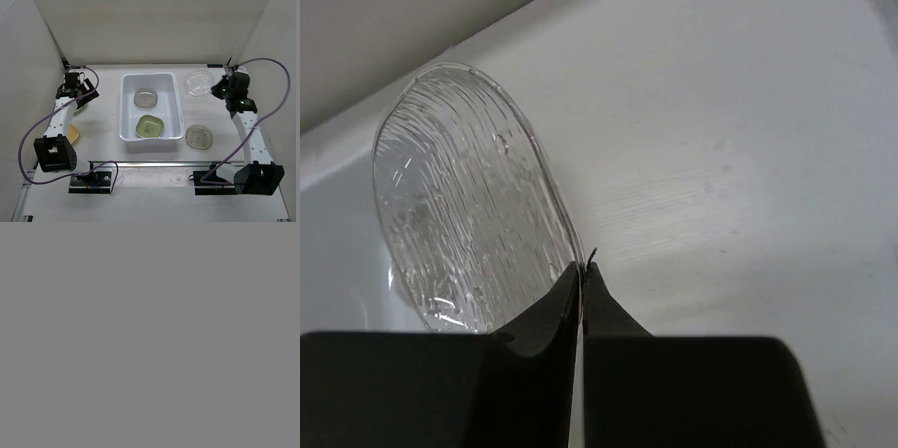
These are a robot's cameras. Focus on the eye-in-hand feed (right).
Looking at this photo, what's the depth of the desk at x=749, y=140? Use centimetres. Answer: 36.5 centimetres
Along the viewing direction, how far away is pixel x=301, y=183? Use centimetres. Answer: 67.6 centimetres
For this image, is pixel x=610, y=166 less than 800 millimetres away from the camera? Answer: Yes
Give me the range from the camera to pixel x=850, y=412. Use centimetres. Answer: 30.2 centimetres
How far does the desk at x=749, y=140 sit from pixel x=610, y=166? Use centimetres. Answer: 15.0 centimetres
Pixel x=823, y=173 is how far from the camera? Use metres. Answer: 0.334 metres
